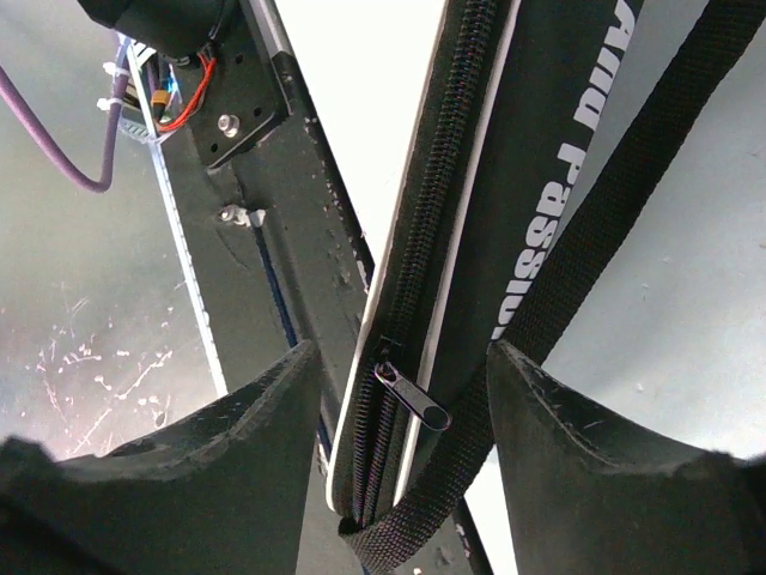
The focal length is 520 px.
Operator: In which direction and by how much should the end effector translate sideways to align with the strap at (388, 542) in centimetres?
Robot: left: 0.5 centimetres
